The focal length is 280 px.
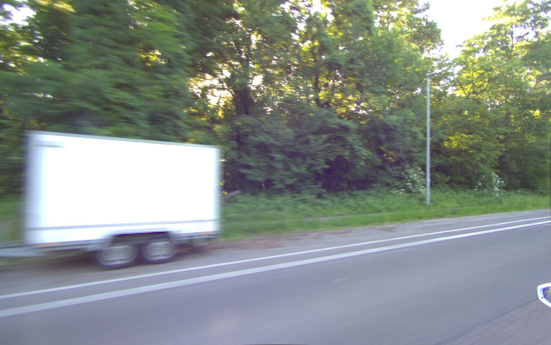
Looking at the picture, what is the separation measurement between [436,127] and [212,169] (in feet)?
73.6

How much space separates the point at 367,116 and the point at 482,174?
13802 millimetres

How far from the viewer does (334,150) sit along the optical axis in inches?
644

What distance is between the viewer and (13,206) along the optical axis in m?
9.99

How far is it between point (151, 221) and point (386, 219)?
9.22m

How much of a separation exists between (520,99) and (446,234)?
25346mm

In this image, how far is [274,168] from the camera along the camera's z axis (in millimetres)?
18182

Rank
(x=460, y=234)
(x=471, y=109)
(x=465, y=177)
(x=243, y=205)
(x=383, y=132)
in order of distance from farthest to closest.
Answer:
(x=465, y=177)
(x=471, y=109)
(x=383, y=132)
(x=243, y=205)
(x=460, y=234)

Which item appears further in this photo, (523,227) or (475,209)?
(475,209)

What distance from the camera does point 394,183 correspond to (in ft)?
68.3

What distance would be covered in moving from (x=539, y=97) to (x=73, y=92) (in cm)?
3391

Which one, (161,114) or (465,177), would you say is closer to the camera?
(161,114)

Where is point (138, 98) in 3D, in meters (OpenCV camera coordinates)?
(-5.09, -2.66, 10.30)

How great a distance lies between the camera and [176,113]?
13.3 m

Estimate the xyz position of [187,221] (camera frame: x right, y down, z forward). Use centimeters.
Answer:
(-186, 92, 580)

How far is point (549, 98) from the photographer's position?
24798 mm

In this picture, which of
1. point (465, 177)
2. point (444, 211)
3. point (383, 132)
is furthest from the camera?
point (465, 177)

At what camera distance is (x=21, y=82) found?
8.81m

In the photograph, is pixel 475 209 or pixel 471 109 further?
pixel 471 109

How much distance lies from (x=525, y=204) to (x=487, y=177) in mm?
8039

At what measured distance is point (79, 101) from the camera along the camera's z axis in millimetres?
8746

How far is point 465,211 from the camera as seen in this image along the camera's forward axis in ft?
47.7

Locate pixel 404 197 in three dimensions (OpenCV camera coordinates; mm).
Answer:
(8696, 1482, 19340)
